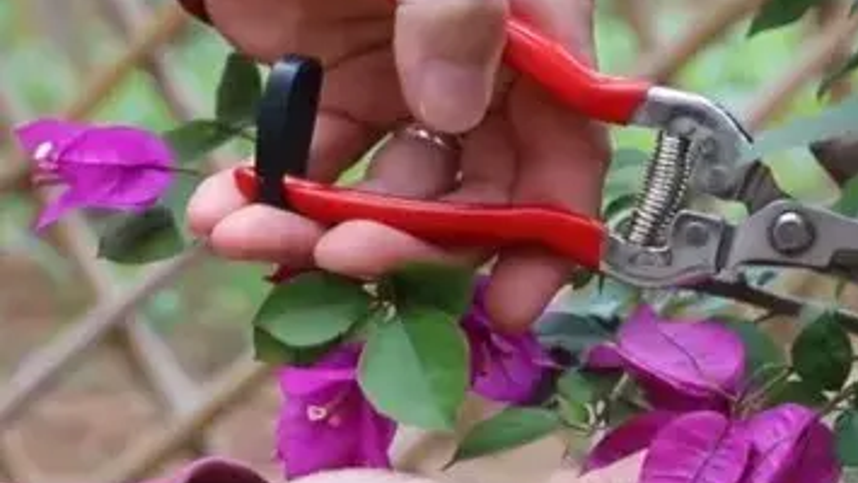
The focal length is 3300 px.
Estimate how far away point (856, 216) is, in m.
0.805
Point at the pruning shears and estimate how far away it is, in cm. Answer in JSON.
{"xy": [656, 211], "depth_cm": 79.6}
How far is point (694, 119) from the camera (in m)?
0.782
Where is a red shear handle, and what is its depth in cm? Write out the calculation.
Position in the image: (448, 220)
Edges: (235, 182), (603, 245)
Apparent size = sqrt((603 - 235)**2 + (245 - 182)**2) = 373 px
Actual size ~ 8.9 cm
Depth = focal length * actual size / apparent size = 3300 * 8.9 / 373 = 78.7 cm
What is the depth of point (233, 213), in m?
0.792
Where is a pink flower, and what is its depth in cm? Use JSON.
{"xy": [711, 440], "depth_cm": 73.5}
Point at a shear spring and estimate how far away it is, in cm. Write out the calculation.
Position in the image: (661, 189)
Edges: (644, 245), (677, 136)
Apparent size = sqrt((677 - 644)**2 + (245 - 136)**2) = 114 px
Actual size ~ 2.7 cm
Depth = focal length * actual size / apparent size = 3300 * 2.7 / 114 = 78.2 cm
